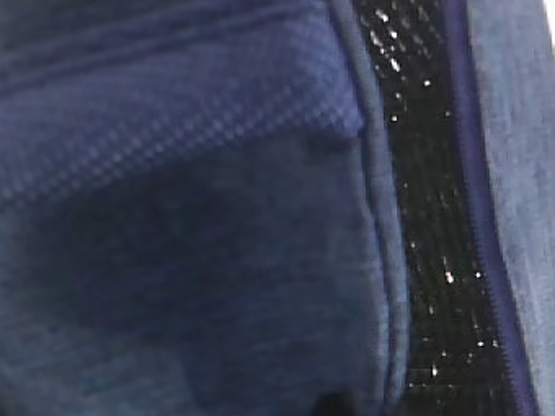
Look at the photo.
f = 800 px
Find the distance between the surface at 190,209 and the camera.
4.2 inches

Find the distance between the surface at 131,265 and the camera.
4.4 inches

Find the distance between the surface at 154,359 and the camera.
4.5 inches

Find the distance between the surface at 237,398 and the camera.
4.4 inches

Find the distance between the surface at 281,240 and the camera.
4.2 inches

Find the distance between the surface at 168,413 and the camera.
4.6 inches

